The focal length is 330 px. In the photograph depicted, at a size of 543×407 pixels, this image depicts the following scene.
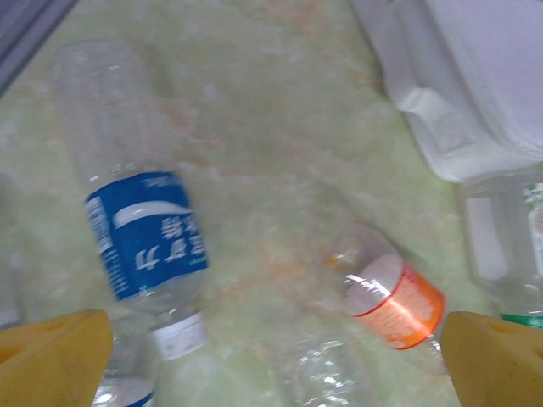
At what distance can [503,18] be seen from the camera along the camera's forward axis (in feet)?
0.818

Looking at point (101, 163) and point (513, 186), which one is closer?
point (101, 163)

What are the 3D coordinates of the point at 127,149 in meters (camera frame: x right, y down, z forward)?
(-0.093, -0.035, 0.215)

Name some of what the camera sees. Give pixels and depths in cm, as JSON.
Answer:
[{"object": "green-capped bottle", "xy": [496, 246], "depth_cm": 28.2}, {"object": "orange-labelled bottle", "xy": [400, 300], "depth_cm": 22.2}, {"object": "white lidded box", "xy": [493, 68], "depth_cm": 23.7}]

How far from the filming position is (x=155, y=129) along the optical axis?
0.234 metres

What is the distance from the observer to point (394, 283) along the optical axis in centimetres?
22.4

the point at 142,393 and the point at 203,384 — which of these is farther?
the point at 203,384

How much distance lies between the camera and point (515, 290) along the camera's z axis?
0.866ft

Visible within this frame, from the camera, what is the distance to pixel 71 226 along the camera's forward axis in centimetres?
24.3

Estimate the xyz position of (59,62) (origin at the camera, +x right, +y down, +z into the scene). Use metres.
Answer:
(-0.148, -0.098, 0.230)

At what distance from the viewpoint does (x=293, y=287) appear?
10.53 inches

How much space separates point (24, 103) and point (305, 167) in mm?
227

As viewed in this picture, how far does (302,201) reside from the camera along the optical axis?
28.3cm

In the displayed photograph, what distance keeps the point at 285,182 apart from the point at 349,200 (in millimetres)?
59

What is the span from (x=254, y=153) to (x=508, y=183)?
21.0 centimetres

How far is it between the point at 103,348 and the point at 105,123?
6.62 inches

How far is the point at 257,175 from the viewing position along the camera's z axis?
0.917ft

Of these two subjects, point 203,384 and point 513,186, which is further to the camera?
point 513,186
